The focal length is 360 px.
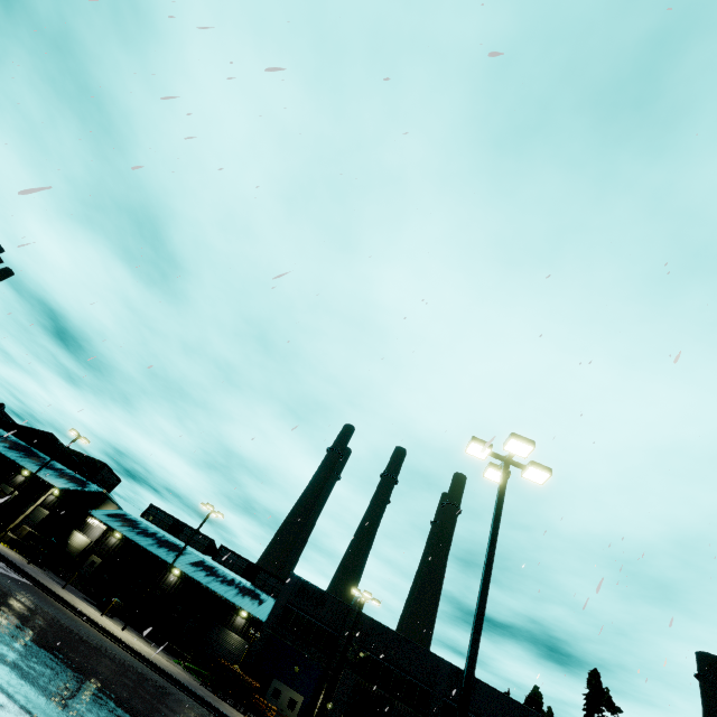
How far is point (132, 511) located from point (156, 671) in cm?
3500

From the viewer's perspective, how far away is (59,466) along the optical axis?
42.9m

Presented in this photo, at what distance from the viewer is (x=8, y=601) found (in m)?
16.1

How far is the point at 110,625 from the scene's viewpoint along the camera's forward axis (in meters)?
25.3

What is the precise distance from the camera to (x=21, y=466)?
37.1 m

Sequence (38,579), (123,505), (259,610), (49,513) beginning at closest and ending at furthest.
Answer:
(38,579) < (259,610) < (49,513) < (123,505)

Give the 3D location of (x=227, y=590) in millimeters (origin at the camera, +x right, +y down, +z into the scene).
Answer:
(-13743, 24479, 37750)

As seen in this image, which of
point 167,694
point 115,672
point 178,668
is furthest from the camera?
point 178,668

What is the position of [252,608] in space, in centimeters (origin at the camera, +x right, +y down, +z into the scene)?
(-1075, 2543, 3641)

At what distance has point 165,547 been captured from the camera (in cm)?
4106

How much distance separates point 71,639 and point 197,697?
9065mm

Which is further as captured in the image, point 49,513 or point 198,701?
point 49,513

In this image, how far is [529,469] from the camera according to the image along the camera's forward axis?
10.8 metres

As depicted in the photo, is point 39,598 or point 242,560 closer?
point 39,598

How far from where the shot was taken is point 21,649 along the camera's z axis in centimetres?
1160

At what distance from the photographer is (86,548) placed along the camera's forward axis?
140ft

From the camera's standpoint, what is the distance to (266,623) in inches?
1324

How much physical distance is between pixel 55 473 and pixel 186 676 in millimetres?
27789

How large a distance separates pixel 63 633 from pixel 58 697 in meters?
9.42

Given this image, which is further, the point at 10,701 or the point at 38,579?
the point at 38,579

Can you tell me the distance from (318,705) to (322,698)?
1.55ft

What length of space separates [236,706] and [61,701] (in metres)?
23.3

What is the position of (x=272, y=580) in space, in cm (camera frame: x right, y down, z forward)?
(-1080, 2801, 4516)
